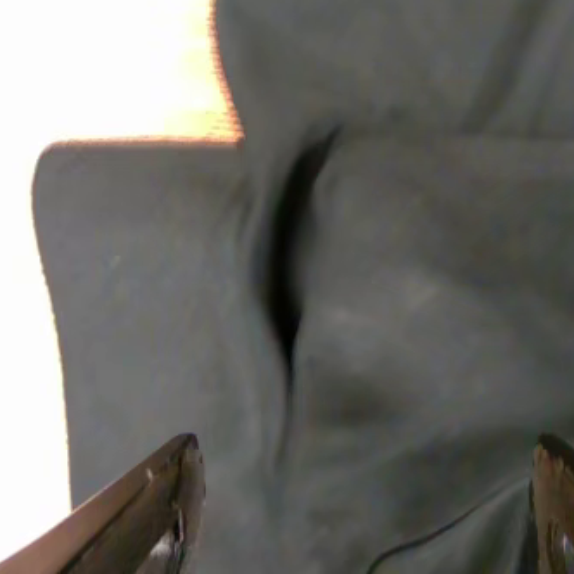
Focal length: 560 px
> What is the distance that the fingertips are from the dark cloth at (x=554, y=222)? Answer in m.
0.134 m
